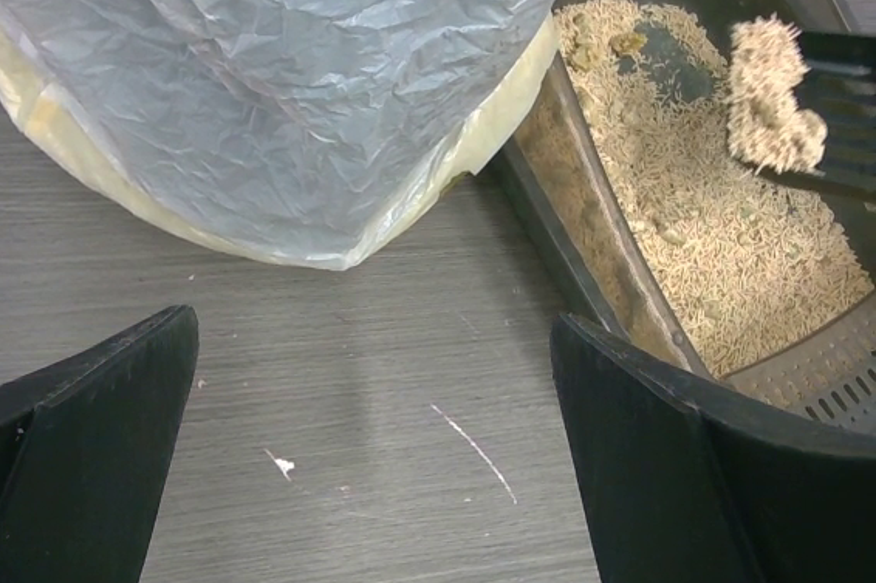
**Question:** how far is the hand from the crinkled white bag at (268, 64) at the finger tips
Options: 45 millimeters | 28 millimeters | 73 millimeters | 118 millimeters
**Answer:** 73 millimeters

